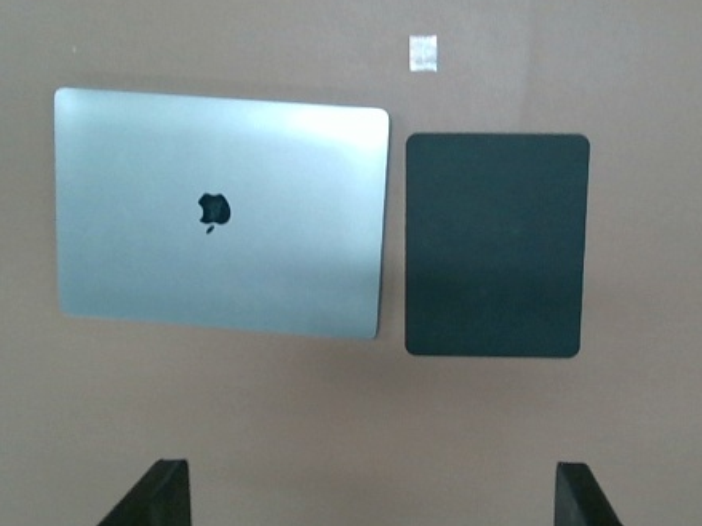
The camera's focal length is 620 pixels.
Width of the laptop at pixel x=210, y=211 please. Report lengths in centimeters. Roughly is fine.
about 21cm
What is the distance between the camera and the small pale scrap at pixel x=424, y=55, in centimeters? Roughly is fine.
about 54cm
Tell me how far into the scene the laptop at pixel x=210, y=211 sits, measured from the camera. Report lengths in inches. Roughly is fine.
about 22in
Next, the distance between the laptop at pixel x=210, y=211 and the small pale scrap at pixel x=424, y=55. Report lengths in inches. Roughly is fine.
about 9in
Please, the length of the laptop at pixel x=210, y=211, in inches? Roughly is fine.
about 12in
